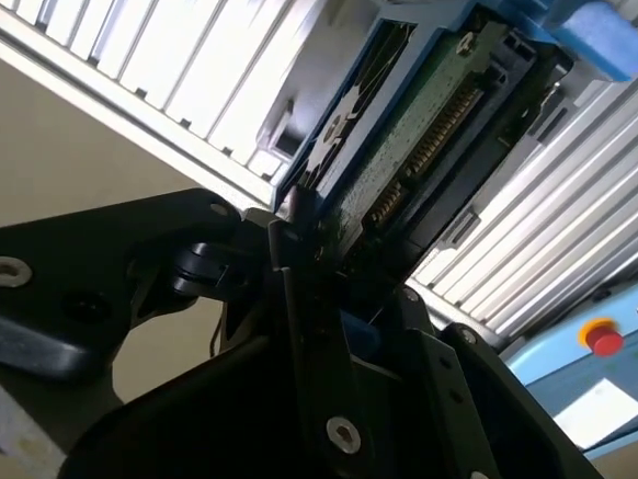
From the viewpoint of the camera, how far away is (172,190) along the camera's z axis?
392 millimetres

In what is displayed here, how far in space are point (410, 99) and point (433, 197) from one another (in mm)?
34

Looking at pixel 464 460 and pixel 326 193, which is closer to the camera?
pixel 464 460

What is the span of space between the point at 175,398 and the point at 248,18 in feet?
1.04

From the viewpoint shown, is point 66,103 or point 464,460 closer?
point 464,460

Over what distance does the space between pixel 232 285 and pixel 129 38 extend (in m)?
0.30

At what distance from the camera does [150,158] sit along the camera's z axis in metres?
0.38

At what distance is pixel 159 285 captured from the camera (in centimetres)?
10.1

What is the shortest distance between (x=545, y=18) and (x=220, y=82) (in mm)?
290

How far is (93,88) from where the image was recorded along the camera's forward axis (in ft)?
1.14

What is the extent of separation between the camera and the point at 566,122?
345 mm

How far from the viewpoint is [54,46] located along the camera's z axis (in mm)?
331

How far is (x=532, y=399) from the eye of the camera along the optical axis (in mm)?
101

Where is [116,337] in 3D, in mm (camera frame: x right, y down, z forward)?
(-32, 15, 68)

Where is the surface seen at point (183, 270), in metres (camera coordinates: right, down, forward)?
(-0.032, 0.007, 0.102)

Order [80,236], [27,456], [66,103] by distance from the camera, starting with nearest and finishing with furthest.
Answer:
[27,456] → [80,236] → [66,103]

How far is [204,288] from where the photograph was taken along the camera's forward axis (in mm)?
105

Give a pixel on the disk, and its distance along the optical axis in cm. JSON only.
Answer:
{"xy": [431, 123], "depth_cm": 11.1}
